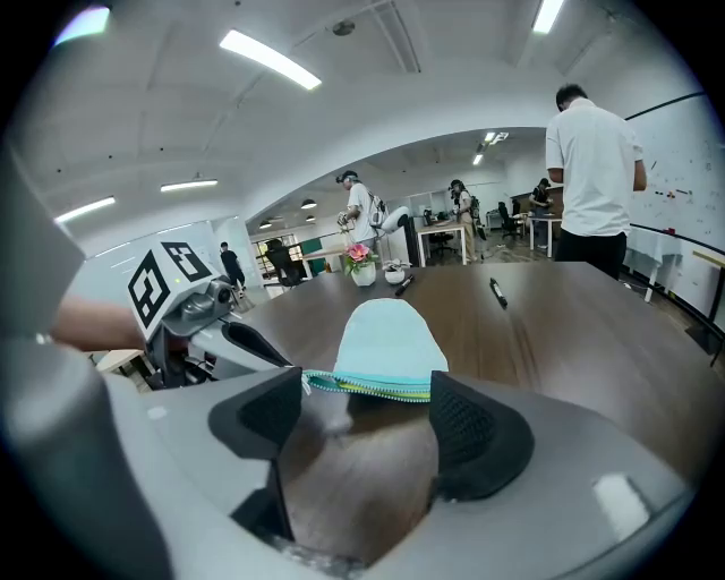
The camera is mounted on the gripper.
Please report the distance between the lens and point (x=502, y=213). [meters] Round it. Leave out the unit.

3.7

What distance is point (x=479, y=180) from the camera at in meters? Round it. Leave out the unit.

4.0

Give me the direct distance from the zip at pixel (x=368, y=385) to point (x=502, y=213). [meters] Round it. Leave out the unit.

5.6

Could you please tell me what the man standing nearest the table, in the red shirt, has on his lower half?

Dark trousers; his shirt is actually white.

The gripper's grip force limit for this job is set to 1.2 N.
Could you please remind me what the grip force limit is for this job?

The grip force limit is set to 1.2 N.

Depth to point (x=317, y=289), please. [meters] Round it. Leave out the unit.

0.7

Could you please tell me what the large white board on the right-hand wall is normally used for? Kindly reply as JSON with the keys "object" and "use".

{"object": "whiteboard", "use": "writing and drawing notes or diagrams that can be wiped off"}

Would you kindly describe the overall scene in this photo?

A gripper is held over a dark wooden table, with a light blue zipped item between its black-tipped jaws. Further along the table are a small pot of pink flowers and some dark pens. Several people are standing around a bright, white-walled room with desks and ceiling lights.

